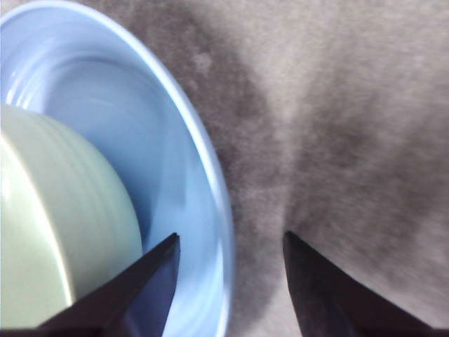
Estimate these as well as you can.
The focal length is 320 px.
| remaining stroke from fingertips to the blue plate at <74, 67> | 6 cm |
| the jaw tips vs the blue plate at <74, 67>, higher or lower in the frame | lower |
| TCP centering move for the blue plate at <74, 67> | left 8 cm and up 6 cm |
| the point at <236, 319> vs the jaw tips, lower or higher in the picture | lower |
